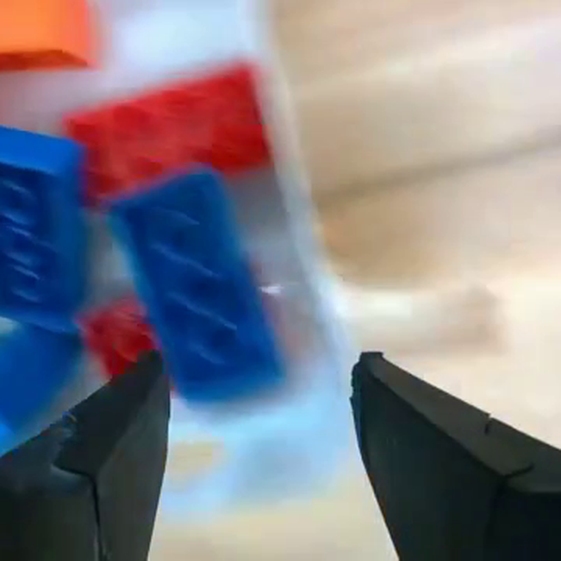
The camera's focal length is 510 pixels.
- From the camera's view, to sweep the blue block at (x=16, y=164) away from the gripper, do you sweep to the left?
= yes
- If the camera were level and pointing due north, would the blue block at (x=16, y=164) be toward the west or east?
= west
